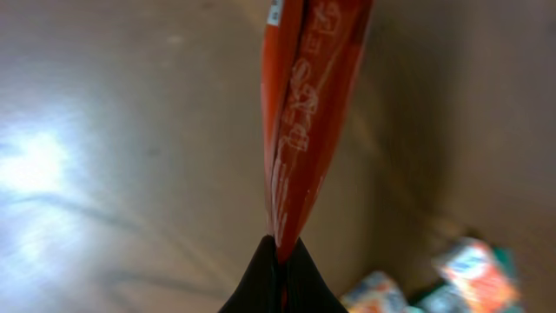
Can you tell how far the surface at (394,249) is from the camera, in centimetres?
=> 32.1 cm.
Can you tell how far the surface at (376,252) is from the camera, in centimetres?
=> 31.3 cm.
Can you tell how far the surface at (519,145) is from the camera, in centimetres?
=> 35.8 cm.
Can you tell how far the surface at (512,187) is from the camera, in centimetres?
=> 37.1 cm.
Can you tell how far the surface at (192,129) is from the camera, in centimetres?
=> 22.1 cm.
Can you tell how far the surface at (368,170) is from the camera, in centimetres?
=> 28.6 cm.
